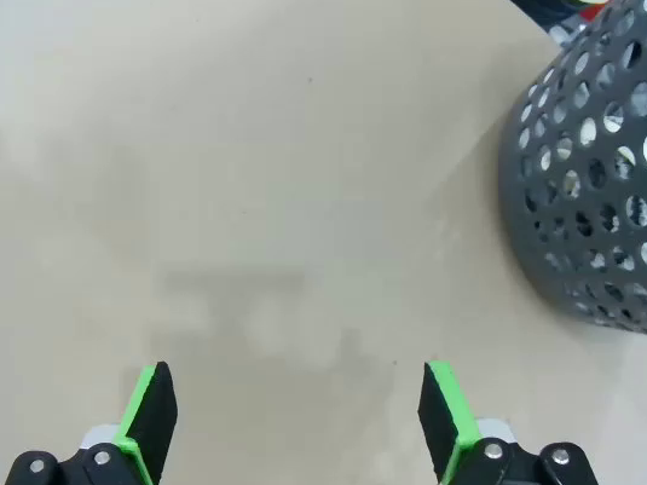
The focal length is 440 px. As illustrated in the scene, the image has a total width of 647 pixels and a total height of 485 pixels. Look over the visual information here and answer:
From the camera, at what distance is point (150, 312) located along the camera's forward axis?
224 millimetres

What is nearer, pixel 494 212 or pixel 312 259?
pixel 312 259

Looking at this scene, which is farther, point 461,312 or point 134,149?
point 461,312

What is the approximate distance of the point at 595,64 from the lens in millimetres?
171

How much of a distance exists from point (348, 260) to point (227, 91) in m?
0.125

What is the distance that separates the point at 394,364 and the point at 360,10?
0.786 ft

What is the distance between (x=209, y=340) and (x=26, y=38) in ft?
0.788

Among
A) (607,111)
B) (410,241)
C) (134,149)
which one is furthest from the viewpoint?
(410,241)

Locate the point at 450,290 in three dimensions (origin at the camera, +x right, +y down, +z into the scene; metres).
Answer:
(0.079, 0.030, 0.265)

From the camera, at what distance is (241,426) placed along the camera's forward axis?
0.226 m

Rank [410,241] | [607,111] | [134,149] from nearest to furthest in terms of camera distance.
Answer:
[607,111] → [134,149] → [410,241]

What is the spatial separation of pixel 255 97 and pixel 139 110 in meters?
0.071

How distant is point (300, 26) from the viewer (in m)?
0.270

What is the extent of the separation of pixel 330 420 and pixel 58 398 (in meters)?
0.158

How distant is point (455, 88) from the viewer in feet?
0.946

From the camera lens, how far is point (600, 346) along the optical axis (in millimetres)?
289

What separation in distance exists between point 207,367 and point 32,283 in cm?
11.3

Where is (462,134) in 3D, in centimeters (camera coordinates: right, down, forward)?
(9.5, -7.3, 28.3)

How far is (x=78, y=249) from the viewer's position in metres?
0.220

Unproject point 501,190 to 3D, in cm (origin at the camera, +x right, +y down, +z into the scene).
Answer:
(11.8, -3.5, 27.3)

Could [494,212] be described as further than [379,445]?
Yes

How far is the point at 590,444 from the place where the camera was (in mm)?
277

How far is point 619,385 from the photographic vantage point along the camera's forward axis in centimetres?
29.0
